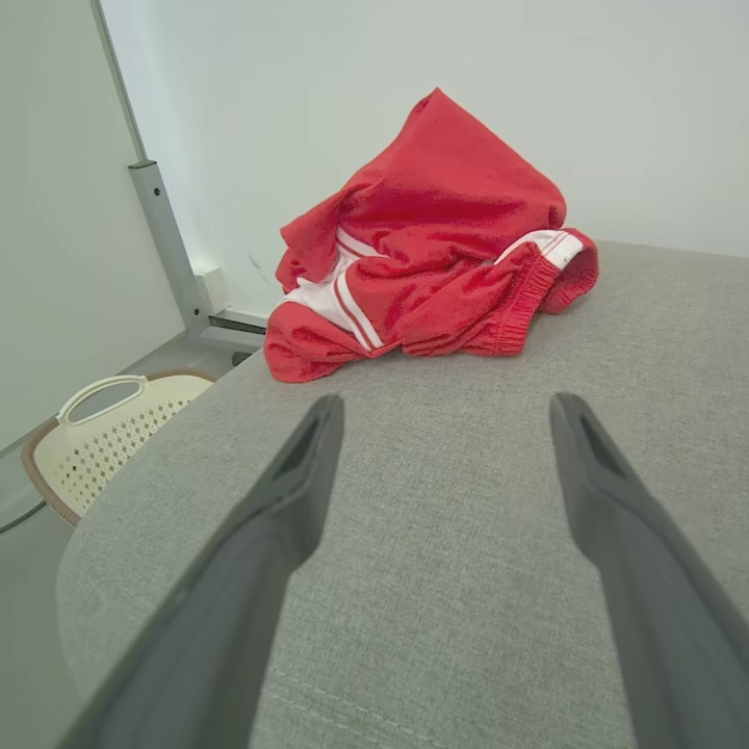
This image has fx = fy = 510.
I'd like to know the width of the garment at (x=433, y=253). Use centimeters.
About 15.3 cm.

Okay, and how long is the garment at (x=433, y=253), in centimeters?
About 22.6 cm.

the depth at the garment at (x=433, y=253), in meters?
About 0.332 m.

